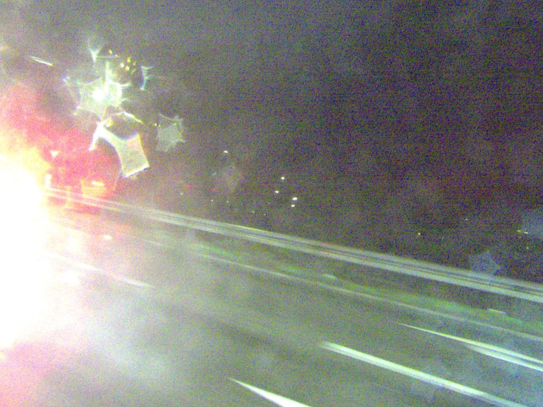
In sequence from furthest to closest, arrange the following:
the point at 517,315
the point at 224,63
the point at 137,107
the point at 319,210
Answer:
the point at 137,107
the point at 319,210
the point at 517,315
the point at 224,63

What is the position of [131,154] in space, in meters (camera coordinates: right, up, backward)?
(-9.65, 3.28, -31.97)

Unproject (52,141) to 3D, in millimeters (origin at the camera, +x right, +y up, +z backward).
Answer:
(-16714, 4577, -35560)

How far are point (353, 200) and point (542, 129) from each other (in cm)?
916

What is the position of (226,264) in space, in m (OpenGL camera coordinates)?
(-1.04, -1.36, -10.65)

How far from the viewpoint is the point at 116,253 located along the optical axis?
9.41m

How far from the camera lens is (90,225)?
13.9 m

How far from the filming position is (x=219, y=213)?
68.8ft

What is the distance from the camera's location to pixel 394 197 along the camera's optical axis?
1318 centimetres

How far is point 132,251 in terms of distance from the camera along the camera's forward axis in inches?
389

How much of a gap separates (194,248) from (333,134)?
19.4 meters

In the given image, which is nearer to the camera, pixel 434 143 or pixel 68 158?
pixel 434 143

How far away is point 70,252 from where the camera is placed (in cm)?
869

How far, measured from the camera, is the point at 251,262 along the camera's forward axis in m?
10.4

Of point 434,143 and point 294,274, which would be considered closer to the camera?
point 294,274

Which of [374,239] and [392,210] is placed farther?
[374,239]

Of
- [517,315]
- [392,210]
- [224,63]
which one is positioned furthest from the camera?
[392,210]

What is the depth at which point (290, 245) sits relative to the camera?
10228 mm

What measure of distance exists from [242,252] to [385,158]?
679 cm

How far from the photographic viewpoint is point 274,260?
10.8 m

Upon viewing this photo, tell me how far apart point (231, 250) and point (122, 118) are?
57.2ft

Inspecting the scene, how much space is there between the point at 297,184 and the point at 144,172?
1512 centimetres

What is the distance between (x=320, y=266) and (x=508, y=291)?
3902 millimetres
